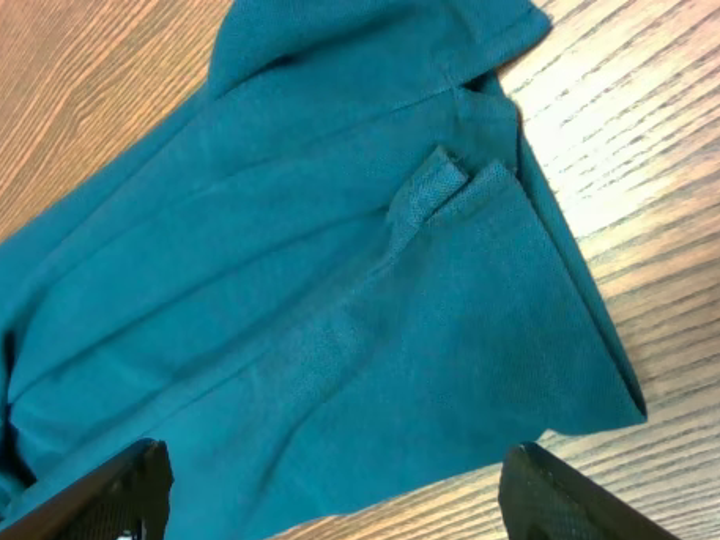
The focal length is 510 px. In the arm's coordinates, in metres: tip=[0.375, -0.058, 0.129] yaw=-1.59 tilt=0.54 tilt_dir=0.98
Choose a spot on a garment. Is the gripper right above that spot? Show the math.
Garment: pixel (298, 301)
Going straight down, the gripper lands at: (480, 324)
Error right in the image ≈ -0.090 m
Error up in the image ≈ 0.000 m
Image right, in the arm's axes = (cos(yaw), sin(yaw)) = (cos(-1.59), sin(-1.59)) = (-0.019, -1.000)
Image up, in the arm's axes = (-sin(yaw), cos(yaw)) = (1.000, -0.019)
Move = error right × image right + error up × image up = -0.090 × (-0.019, -1.000) + 0.000 × (1.000, -0.019) = (0.002, 0.090) m
Target = tip + move = (0.375, -0.058) + (0.002, 0.090) = (0.377, 0.032) m
Distance to move = √(0.002² + 0.090²) = 0.090 m
Lined up (within 0.02 m)? 0.090 ≥ 0.02, so no
